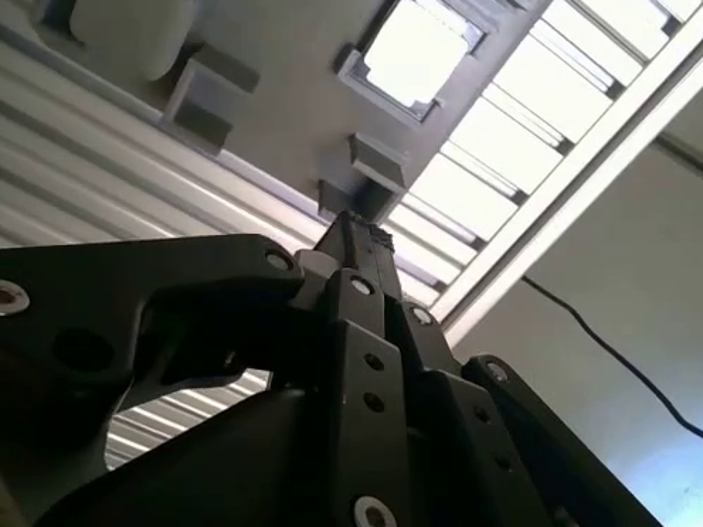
camera distance: point column 277, row 231 less than point column 702, row 364? -> Yes.
I'd like to know which is nearer the camera: point column 553, row 360 or point column 172, row 166. -> point column 172, row 166
Of point column 510, row 455 and point column 611, row 143, which is a longer way from the camera? -> I'd go with point column 611, row 143.
Could you estimate how far point column 594, row 60 is from the camera (cm)? -> About 31.3 centimetres.
Let me check the distance from point column 277, row 231 to point column 702, row 364. Measure in cm. -> My estimate is 159.9 centimetres.
Between point column 172, row 166 and point column 510, row 455, how far is it (cm)? -> I get 29.6 centimetres.
